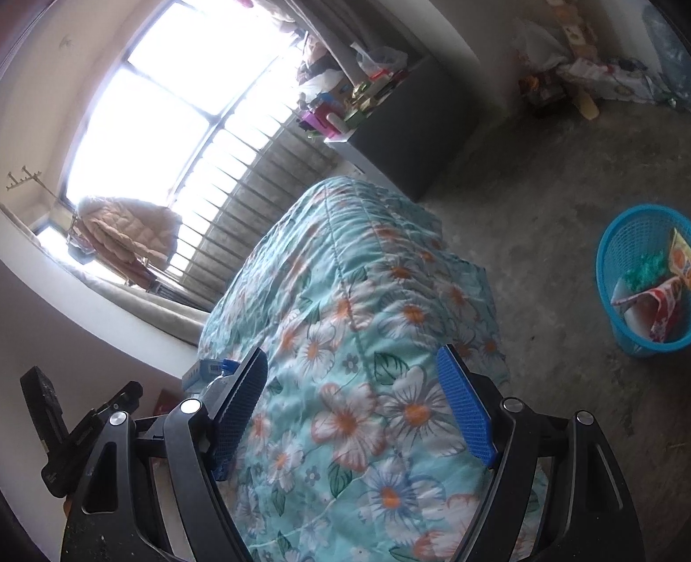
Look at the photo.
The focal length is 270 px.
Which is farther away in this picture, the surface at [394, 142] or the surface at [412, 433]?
surface at [394, 142]
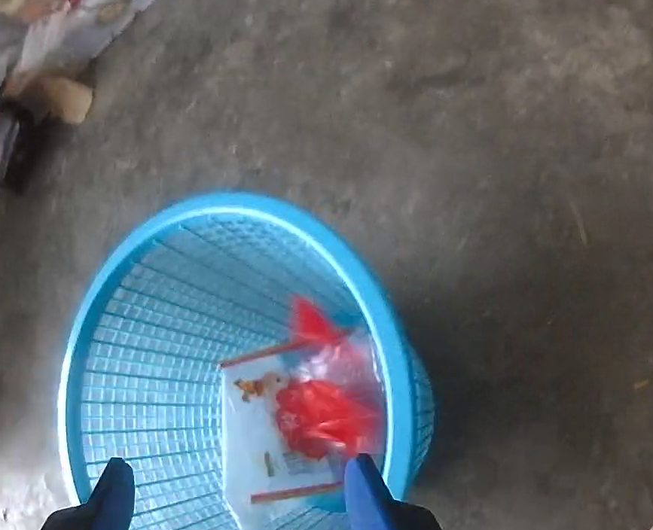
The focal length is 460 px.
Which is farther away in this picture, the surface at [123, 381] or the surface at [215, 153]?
surface at [215, 153]
